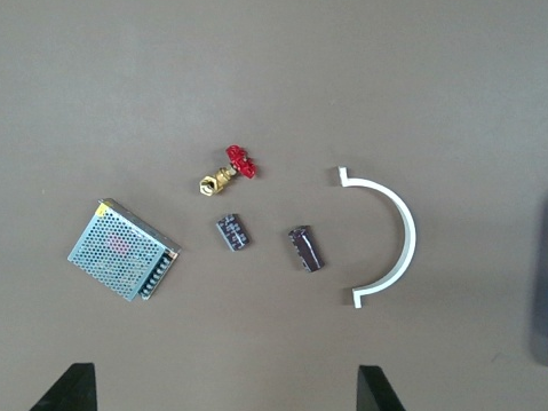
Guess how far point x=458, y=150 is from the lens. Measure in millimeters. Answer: Its depth is about 617 mm.
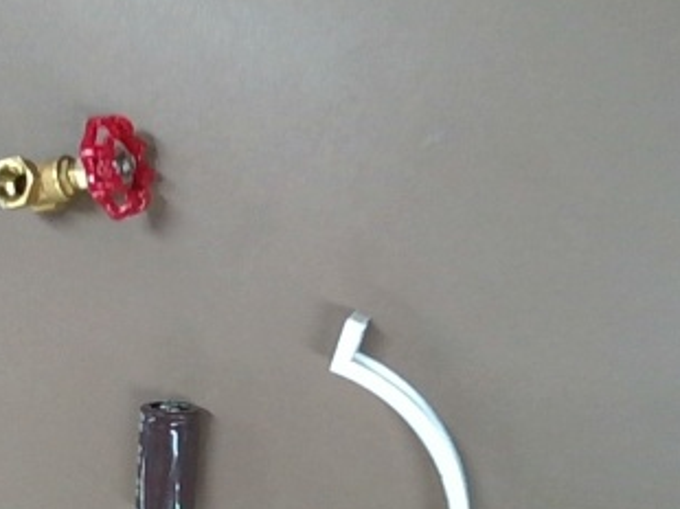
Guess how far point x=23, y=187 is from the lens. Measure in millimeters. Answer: Its depth is about 411 mm.
